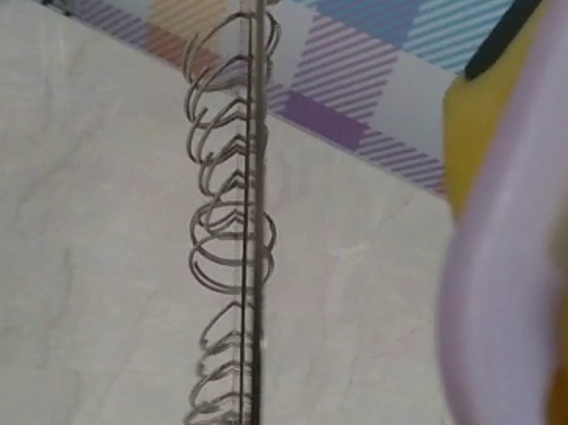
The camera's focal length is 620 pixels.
Query: Where along the depth axis is the surface at column 8, row 179, counting from the camera?
1: 73.1 cm 2: 118.2 cm 3: 45.1 cm
Result: 3
Query: Please determine how far apart the surface at column 382, row 405 and the surface at column 308, row 146 are.
1: 2.6 cm 2: 11.8 cm 3: 5.5 cm 4: 25.1 cm
Result: 4
Query: does the surface at column 190, row 196 sit closer to the lens than the surface at column 76, row 416 does
1: Yes 2: No
Result: 2
Query: which of the surface at column 382, row 405 and the surface at column 236, row 187 does the camera see from farther away
1: the surface at column 236, row 187 2: the surface at column 382, row 405
Result: 1
Query: how far away is the surface at column 308, row 146 from the camera in this shot
1: 83.7 cm 2: 56.7 cm 3: 182.5 cm 4: 123.6 cm
Result: 2
